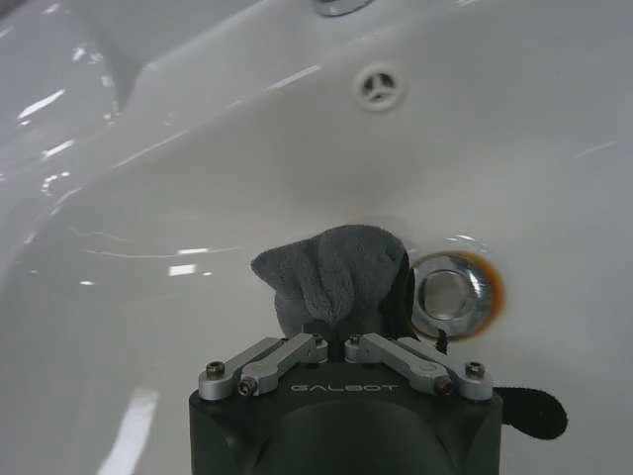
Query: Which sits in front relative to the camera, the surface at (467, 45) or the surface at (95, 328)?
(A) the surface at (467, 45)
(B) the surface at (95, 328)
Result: A
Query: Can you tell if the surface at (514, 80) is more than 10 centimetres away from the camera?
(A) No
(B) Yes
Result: B
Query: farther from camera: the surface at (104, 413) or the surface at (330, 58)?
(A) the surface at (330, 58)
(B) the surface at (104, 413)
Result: B
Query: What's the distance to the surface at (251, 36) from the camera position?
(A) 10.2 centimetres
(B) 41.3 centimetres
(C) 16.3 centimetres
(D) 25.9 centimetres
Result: D
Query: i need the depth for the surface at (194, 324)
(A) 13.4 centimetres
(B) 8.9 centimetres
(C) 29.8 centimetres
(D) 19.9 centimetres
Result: C
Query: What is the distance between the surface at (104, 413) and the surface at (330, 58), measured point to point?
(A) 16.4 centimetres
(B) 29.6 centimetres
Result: B
